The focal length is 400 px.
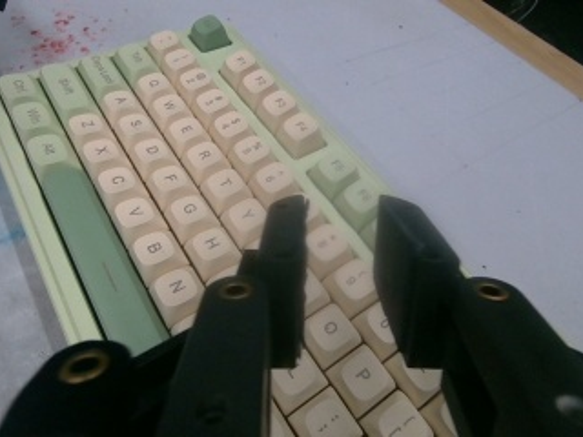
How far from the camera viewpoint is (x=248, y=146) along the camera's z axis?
7.15 inches

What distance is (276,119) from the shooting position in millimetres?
193

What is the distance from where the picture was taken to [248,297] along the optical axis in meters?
0.070

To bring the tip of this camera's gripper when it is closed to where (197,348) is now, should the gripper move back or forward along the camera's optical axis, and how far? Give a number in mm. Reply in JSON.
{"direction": "back", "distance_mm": 53}

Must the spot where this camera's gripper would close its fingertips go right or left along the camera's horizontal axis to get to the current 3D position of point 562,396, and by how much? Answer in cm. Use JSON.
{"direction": "right", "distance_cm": 2.0}

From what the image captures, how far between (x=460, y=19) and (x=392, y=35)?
0.281ft

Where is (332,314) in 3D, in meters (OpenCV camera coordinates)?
(0.015, 0.034, 0.142)

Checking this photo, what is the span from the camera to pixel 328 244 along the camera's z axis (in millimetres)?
156

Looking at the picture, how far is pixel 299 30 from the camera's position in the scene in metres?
0.312

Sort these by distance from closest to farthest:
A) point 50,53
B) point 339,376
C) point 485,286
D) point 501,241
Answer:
point 485,286 → point 339,376 → point 501,241 → point 50,53

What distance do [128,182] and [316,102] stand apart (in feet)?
0.461

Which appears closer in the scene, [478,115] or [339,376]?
[339,376]

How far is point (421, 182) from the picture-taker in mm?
231

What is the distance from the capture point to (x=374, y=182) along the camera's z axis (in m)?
0.174

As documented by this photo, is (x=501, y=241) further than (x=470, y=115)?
No

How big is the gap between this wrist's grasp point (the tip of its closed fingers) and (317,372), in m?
0.050

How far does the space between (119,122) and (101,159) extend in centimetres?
2.4

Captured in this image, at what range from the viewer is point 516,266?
0.203 metres

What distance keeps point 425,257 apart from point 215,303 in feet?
0.129

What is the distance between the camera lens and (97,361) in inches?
2.37

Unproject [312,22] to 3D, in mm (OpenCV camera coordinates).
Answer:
(17, -159, 320)

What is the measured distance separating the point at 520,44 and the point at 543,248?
26.9cm

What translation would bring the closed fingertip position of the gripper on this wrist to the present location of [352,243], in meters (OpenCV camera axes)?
(0.011, 0.004, 0.050)

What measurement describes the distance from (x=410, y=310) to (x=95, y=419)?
0.056 m

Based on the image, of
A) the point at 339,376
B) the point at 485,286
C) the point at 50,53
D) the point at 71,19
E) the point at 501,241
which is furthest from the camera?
the point at 71,19

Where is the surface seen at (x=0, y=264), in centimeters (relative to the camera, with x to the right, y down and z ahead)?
(-12.3, 2.0, 17.2)

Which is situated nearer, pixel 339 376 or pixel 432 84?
pixel 339 376
